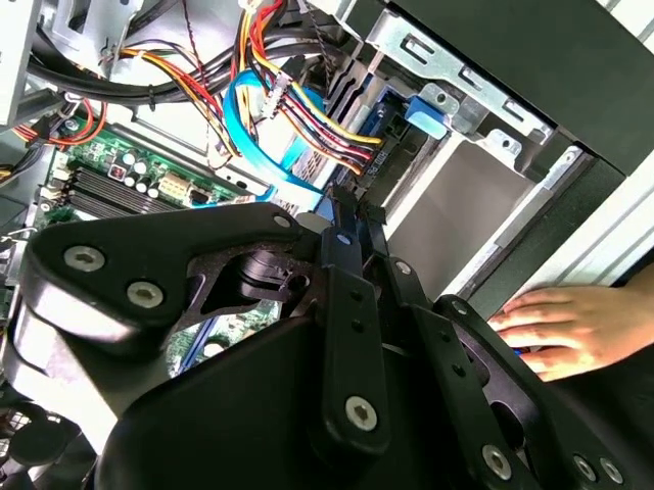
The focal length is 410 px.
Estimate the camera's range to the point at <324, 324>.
The picture puts the point at <324, 324> at a depth of 8.1 cm.

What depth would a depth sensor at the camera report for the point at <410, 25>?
In camera coordinates, the point at <410, 25> has a depth of 13.6 cm.

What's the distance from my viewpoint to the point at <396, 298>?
The range from the camera to the point at <396, 298> is 11.1 cm.

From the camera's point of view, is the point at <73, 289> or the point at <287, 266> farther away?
In this photo, of the point at <287, 266> and the point at <73, 289>, the more distant one is the point at <287, 266>.

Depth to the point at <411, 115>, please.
The point at <411, 115> is at a depth of 15.9 cm.

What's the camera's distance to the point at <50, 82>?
The range from the camera to the point at <50, 82> is 19.5 cm.

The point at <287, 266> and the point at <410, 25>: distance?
Between the point at <287, 266> and the point at <410, 25>, the distance is 9.3 cm.

